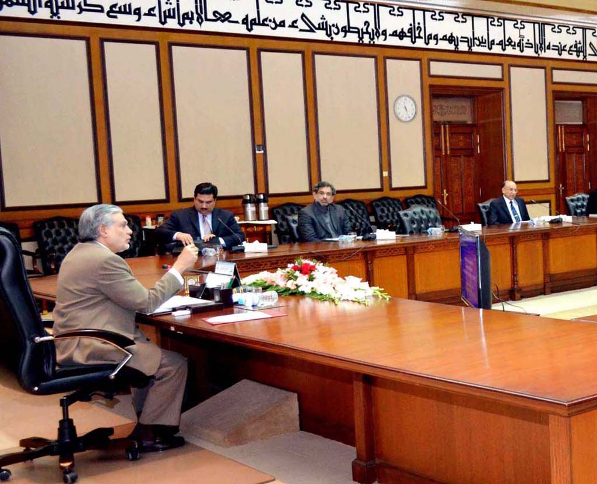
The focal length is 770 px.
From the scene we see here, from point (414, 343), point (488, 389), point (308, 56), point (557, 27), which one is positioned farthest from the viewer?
point (557, 27)

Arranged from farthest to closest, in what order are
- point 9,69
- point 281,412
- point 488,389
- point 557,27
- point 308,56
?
point 557,27 > point 308,56 > point 9,69 > point 281,412 > point 488,389

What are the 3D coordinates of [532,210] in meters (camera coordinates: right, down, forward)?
(3.52, -0.47, 11.55)

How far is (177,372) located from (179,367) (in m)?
0.02

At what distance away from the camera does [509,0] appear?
9.92 m

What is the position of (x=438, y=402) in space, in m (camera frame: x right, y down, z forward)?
(0.49, 0.56, 2.70)

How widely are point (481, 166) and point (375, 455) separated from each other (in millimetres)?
9154

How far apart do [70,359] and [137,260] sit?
2.64 m

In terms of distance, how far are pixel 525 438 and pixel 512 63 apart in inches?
381

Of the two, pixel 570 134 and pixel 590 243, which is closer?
pixel 590 243

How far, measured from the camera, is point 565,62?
11789 millimetres

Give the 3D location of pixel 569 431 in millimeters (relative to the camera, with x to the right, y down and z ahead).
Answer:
(690, 484, 1956)

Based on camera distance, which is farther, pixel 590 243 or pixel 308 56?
pixel 308 56

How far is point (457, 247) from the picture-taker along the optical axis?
667 centimetres

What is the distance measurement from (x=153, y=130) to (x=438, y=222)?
3185mm

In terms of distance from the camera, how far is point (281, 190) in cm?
916

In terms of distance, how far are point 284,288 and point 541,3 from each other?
25.7ft

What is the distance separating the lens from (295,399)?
3633mm

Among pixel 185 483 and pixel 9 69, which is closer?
pixel 185 483

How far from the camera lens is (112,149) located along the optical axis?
26.4 feet

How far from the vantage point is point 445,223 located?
35.0 feet

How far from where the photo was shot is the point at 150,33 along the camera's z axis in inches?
324

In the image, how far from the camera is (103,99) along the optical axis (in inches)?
314
